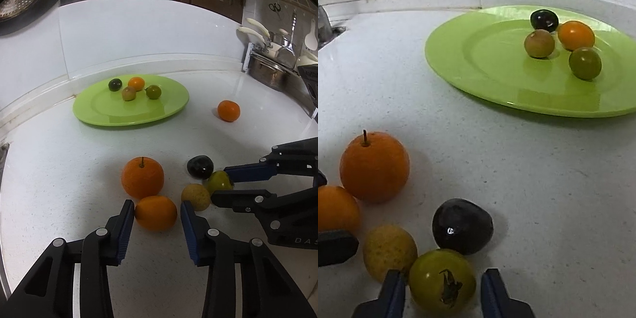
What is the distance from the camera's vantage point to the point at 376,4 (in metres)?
0.40

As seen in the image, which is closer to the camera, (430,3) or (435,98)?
(435,98)

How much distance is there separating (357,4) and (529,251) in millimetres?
457

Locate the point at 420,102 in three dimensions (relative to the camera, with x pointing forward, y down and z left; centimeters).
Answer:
(22.5, -4.4, 4.3)

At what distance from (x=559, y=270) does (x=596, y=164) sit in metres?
0.08

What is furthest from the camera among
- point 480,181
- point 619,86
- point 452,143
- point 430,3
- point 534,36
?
point 430,3

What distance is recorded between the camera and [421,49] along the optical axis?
29.2 cm

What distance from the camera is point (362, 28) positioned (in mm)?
361

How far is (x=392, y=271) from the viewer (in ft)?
0.35

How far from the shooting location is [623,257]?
135 mm

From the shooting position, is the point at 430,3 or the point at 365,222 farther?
the point at 430,3

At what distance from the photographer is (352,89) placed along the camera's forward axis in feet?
0.81

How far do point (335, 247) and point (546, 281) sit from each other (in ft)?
0.32

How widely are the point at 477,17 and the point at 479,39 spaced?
1.72 inches

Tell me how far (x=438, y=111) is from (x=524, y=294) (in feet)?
0.47

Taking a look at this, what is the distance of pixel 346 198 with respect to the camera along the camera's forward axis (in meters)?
0.14

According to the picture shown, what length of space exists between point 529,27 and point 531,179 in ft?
0.70

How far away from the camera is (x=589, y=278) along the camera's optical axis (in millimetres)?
129

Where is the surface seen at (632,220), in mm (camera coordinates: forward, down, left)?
(150, 32, -90)

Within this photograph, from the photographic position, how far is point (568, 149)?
0.611 ft

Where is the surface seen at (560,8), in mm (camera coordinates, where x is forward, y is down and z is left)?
(330, -192, -108)

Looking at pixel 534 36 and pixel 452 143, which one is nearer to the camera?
pixel 452 143

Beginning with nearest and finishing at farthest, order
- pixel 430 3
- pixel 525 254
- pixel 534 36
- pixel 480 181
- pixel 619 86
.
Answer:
1. pixel 525 254
2. pixel 480 181
3. pixel 619 86
4. pixel 534 36
5. pixel 430 3
